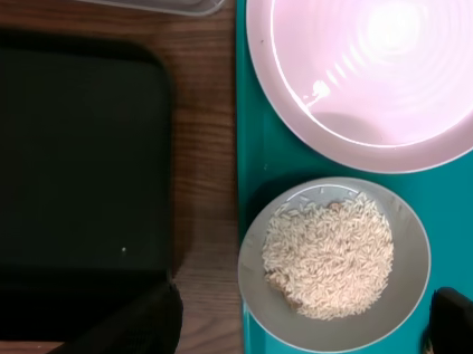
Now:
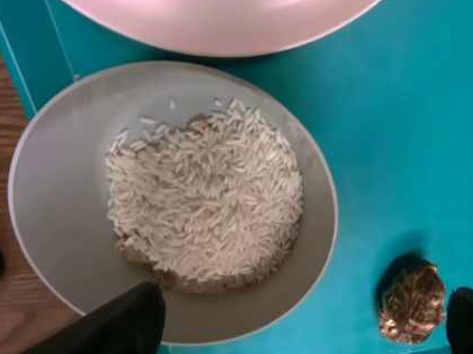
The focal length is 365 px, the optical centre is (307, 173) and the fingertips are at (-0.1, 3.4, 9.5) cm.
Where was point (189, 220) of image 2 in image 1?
[321, 267]
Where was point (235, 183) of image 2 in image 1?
[354, 246]
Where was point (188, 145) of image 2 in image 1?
[327, 218]
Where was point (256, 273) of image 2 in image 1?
[356, 308]
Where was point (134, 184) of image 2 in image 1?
[286, 238]
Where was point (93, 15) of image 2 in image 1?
[304, 139]
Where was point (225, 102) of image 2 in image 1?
[355, 193]
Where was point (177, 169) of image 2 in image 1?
[318, 232]
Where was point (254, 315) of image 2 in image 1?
[356, 337]
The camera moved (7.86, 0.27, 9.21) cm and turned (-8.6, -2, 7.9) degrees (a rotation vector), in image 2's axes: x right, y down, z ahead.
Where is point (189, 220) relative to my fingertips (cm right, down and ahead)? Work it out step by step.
In image 1: (321, 267)
Lens distortion: small
Without the rotation = (321, 267) rotated by (8.6, 2, -7.9) degrees = (342, 207)
Shift in x = 342 - 189 = 153 px
Pixels from centre = 342 - 307 = 35 px
Depth = (focal length × move right - pixels from centre × move ahead) / shift = (365 × 7.86 - 35 × 9.21) / 153 = (2868.9 - 322.35) / 153 = 2546.55 / 153 = 16.6 cm
Right of the camera = (x - centre x) × depth / focal length = (189 - 307) × 16.6 / 365 = -5.4 cm
Down from the camera = (y - centre y) × depth / focal length = (220 - 173) × 16.6 / 365 = 2.1 cm
Offset = (right, down, depth) - fingertips = (-5.4, 2.1, 16.6) - (-0.1, 3.4, 9.5) = (-5.3, -1.3, 7.1) cm
Would the fingertips close on that exact spot? no
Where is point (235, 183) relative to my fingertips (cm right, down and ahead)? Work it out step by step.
In image 1: (354, 246)
Lens distortion: small
Without the rotation = (354, 246) rotated by (8.6, 2, -7.9) degrees = (372, 183)
Shift in x = 372 - 235 = 137 px
Pixels from centre = 372 - 307 = 65 px
Depth = (focal length × move right - pixels from centre × move ahead) / shift = (365 × 7.86 - 65 × 9.21) / 137 = (2868.9 - 598.65) / 137 = 2270.25 / 137 = 16.6 cm
Right of the camera = (x - centre x) × depth / focal length = (235 - 307) × 16.6 / 365 = -3.3 cm
Down from the camera = (y - centre y) × depth / focal length = (183 - 173) × 16.6 / 365 = 0.5 cm
Offset = (right, down, depth) - fingertips = (-3.3, 0.5, 16.6) - (-0.1, 3.4, 9.5) = (-3.2, -2.9, 7.1) cm
Would the fingertips close on that exact spot? no
